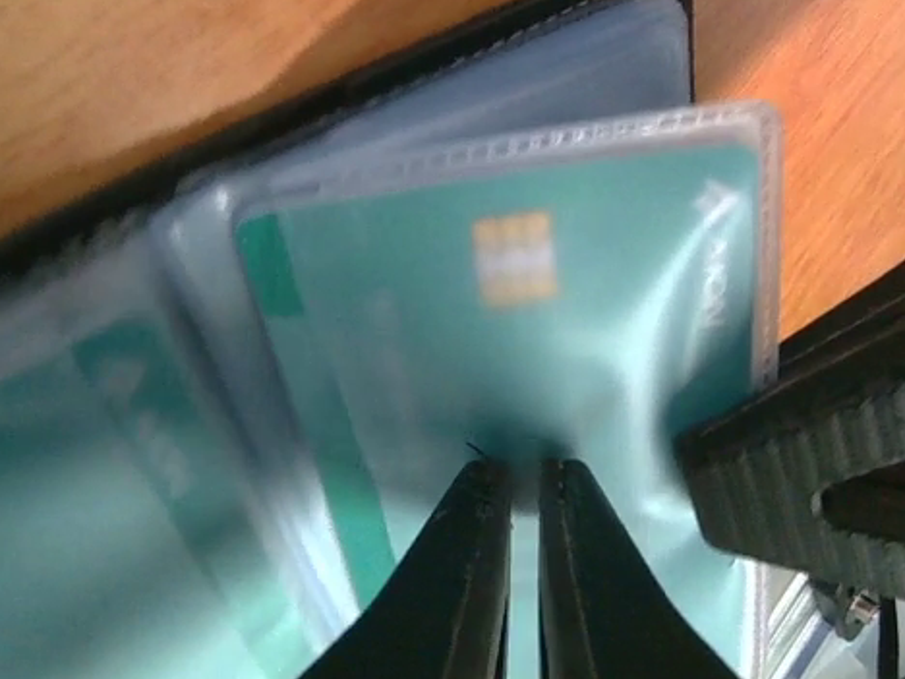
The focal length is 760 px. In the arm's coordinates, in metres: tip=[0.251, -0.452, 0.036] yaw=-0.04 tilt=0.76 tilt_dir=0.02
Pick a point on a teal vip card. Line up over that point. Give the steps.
Teal vip card: pixel (528, 314)
Where the gripper would land: (525, 500)
Gap right in the picture ~ -0.001 m
Gap up in the picture ~ 0.028 m
Picture right, in the arm's axes = (cos(yaw), sin(yaw)) = (cos(-0.04), sin(-0.04)) = (0.999, -0.040)
Picture up, in the arm's axes = (-sin(yaw), cos(yaw)) = (0.040, 0.999)
Move = gap right * picture right + gap up * picture up = -0.001 * (0.999, -0.040) + 0.028 * (0.040, 0.999) = (0.000, 0.028) m
Goal = tip + move = (0.251, -0.452) + (0.000, 0.028) = (0.251, -0.424) m
Distance to move = sqrt(0.000**2 + 0.028**2) = 0.028 m
Lined up before moving (within 0.02 m)? 0.028 >= 0.02, so no
